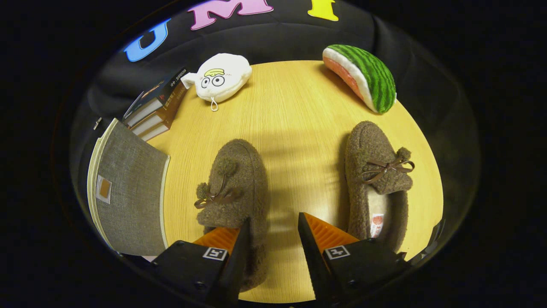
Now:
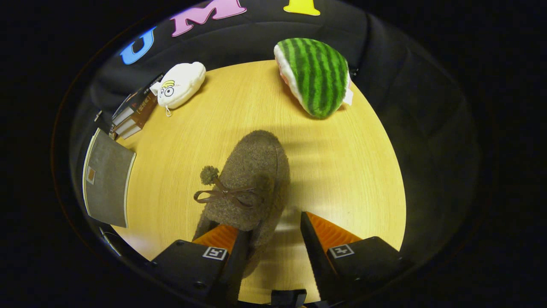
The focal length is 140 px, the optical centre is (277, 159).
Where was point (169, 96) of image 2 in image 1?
[218, 85]
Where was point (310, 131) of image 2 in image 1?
[376, 124]
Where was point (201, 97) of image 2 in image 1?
[253, 91]
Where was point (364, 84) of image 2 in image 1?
hidden
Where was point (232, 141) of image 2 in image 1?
[324, 133]
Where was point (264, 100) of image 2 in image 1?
[331, 97]
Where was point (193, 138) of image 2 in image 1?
[272, 131]
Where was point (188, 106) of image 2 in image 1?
[238, 100]
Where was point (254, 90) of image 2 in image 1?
[314, 87]
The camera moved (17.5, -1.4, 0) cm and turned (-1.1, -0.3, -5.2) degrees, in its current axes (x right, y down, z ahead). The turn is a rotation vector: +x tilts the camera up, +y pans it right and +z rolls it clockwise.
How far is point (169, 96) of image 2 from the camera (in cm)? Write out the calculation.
Same point in image 1: (218, 85)
Lens distortion: too large to triangulate
Depth by eye ≈ 25.7 cm
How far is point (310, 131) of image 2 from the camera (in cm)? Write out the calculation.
Same point in image 1: (376, 124)
Lens distortion: too large to triangulate
Depth by eye ≈ 23.8 cm
